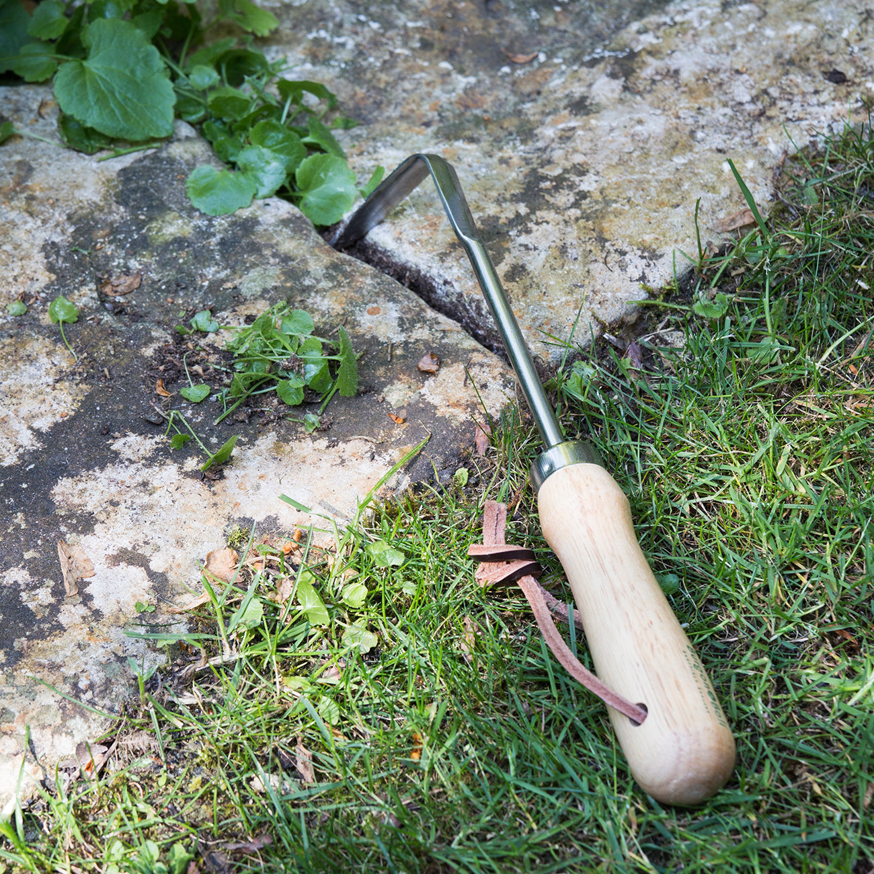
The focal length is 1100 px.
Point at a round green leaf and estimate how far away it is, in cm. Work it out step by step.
Location: (118, 83)
Edges: (82, 34), (157, 136)
Apparent size = sqrt((157 - 82)^2 + (136 - 34)^2) = 127 px
Real size ≈ 6.3 cm
Depth = focal length * real size / apparent size = 1100 * 6.3 / 127 = 54.6 cm
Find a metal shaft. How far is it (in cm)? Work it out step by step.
Location: (477, 259)
Edges: (395, 171), (563, 440)
Apparent size = sqrt((563 - 395)^2 + (440 - 171)^2) = 317 px
Real size ≈ 13.3 cm
Depth = focal length * real size / apparent size = 1100 * 13.3 / 317 = 46.2 cm
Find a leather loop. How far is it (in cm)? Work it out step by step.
Location: (538, 602)
Edges: (483, 507), (635, 723)
Apparent size = sqrt((635 - 483)^2 + (723 - 507)^2) = 264 px
Real size ≈ 10.0 cm
Depth = focal length * real size / apparent size = 1100 * 10.0 / 264 = 41.7 cm
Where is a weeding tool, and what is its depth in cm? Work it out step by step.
Location: (595, 548)
Edges: (407, 159), (708, 792)
Apparent size = sqrt((708 - 407)^2 + (792 - 159)^2) = 701 px
Real size ≈ 23.6 cm
Depth = focal length * real size / apparent size = 1100 * 23.6 / 701 = 37.0 cm
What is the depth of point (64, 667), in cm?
40.5
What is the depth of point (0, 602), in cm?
41.6
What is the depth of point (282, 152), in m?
0.540
